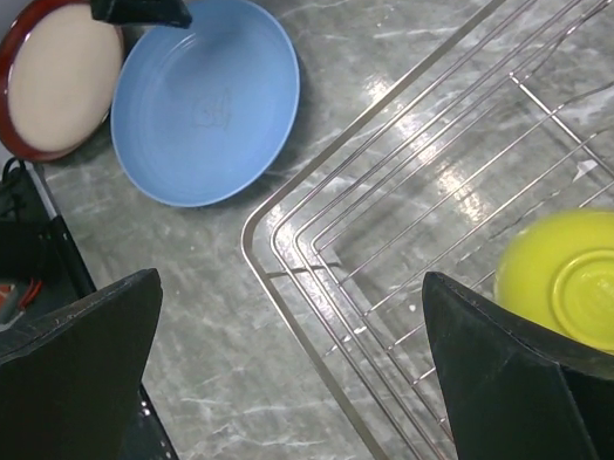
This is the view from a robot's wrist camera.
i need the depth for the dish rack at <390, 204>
The dish rack at <390, 204> sits about 374 mm away.

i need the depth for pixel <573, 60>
Pixel <573, 60> sits about 336 mm away.

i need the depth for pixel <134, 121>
Pixel <134, 121> sits about 458 mm away.

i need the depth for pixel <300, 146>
Pixel <300, 146> sits about 408 mm away.

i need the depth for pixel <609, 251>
Pixel <609, 251> sits about 246 mm away.

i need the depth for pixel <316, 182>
Pixel <316, 182> sits about 399 mm away.

